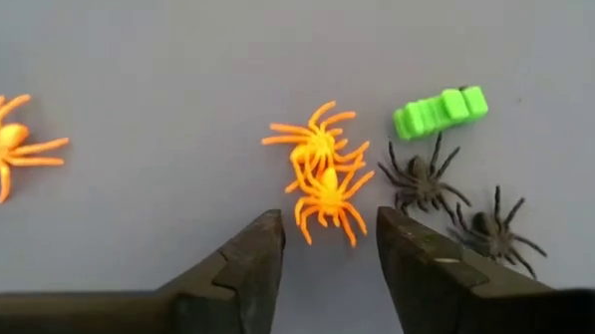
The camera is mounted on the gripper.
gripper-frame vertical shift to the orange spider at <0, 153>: Up 1.1 in.
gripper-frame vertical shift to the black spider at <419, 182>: Up 0.5 in.
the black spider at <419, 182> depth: 4.4 in.
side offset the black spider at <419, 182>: Right 1.3 in.
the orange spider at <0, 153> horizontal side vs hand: Left.
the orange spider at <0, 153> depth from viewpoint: 3.9 in.
